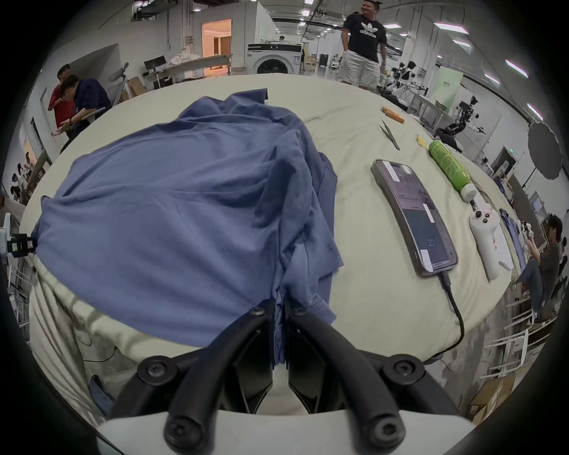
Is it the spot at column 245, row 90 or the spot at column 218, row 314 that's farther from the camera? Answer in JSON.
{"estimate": "spot at column 245, row 90"}
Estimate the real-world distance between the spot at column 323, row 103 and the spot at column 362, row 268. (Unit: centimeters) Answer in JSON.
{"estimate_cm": 43.1}
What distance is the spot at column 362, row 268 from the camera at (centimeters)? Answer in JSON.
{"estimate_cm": 13.1}
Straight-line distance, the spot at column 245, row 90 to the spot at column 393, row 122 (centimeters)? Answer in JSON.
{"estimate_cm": 47.6}
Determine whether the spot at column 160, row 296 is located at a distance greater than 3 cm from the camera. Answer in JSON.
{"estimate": true}
